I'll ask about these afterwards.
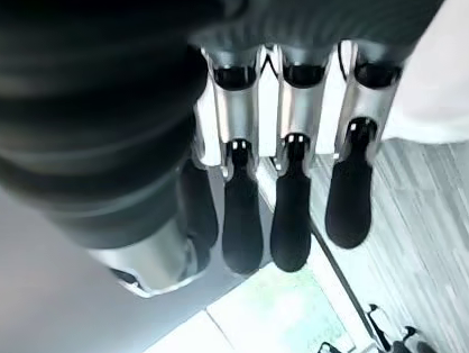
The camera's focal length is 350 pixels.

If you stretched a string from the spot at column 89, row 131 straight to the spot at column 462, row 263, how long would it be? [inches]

55.2 inches

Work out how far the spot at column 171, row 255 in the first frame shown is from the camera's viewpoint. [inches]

3.9 inches

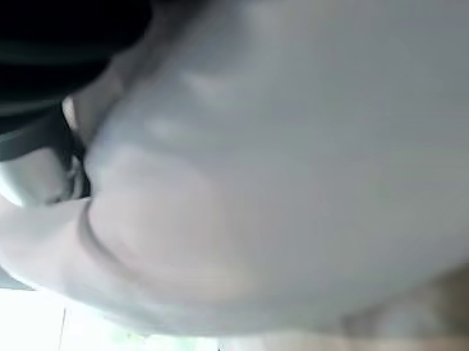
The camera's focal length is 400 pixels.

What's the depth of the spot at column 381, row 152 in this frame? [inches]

4.0 inches

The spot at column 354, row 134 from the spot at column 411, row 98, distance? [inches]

0.6 inches

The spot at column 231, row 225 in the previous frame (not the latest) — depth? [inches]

5.0 inches

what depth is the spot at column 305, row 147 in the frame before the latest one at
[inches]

5.0 inches

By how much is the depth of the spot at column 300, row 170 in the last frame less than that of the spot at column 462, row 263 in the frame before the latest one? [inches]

41.9 inches

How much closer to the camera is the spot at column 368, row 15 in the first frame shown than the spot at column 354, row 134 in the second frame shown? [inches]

1.0 inches

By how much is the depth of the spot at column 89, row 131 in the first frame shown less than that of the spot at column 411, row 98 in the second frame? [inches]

1.3 inches

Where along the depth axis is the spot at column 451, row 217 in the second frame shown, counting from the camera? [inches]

3.9 inches

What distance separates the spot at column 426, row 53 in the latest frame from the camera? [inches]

3.5 inches

